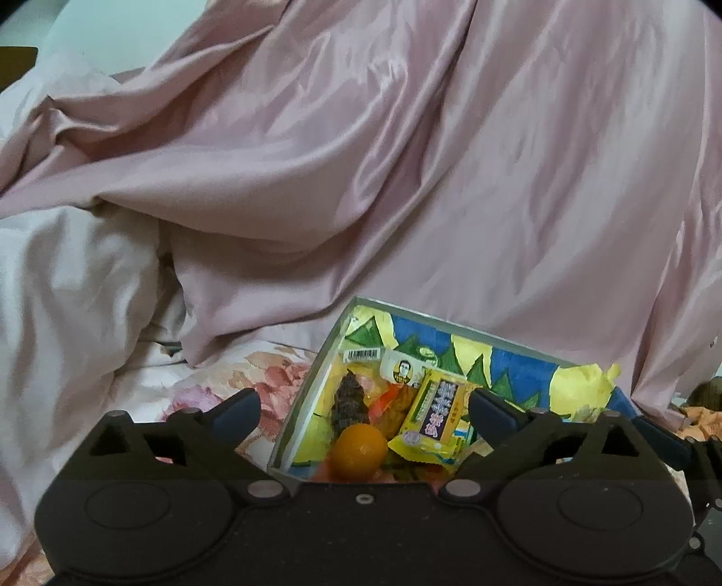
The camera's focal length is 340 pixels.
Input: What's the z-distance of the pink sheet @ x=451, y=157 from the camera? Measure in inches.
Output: 13.2 in
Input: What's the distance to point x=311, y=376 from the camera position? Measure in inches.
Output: 9.6 in
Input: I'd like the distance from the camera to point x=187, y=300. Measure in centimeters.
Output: 28.1 cm
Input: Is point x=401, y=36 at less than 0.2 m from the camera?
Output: No
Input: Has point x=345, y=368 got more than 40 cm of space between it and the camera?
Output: No
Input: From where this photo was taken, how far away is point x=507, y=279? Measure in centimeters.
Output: 45.2 cm
